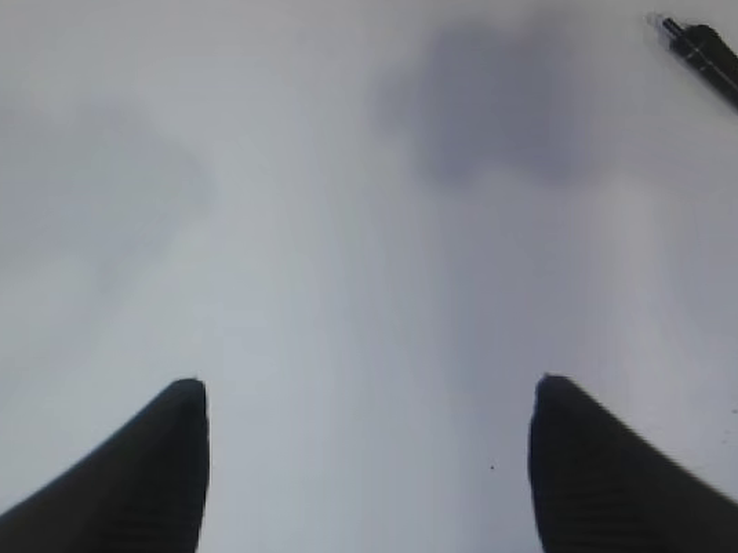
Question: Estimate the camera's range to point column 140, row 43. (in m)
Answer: 0.273 meters.

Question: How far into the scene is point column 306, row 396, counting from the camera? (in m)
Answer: Roughly 0.288 meters from the viewpoint.

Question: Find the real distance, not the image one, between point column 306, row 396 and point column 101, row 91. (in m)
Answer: It comes to 0.152 meters.

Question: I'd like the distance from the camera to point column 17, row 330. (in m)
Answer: It's roughly 0.279 meters from the lens.

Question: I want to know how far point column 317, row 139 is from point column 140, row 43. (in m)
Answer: Looks like 0.082 meters.

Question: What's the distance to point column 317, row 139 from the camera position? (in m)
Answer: 0.280 meters or so.

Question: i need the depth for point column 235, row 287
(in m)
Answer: Approximately 0.283 meters.

